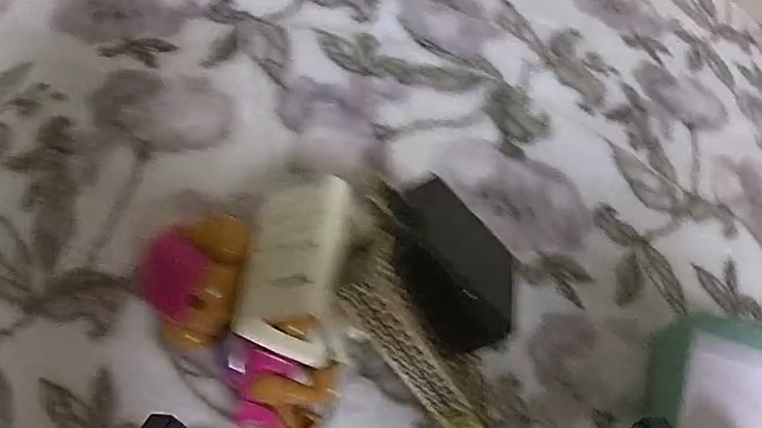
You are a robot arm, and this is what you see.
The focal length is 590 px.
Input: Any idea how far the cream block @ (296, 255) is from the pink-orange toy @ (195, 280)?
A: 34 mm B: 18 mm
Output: A
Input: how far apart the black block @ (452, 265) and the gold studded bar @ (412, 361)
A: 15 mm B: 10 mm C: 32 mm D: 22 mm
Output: C
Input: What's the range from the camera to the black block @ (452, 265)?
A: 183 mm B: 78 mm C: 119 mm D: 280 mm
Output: A
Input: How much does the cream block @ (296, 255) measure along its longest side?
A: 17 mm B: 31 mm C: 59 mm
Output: C
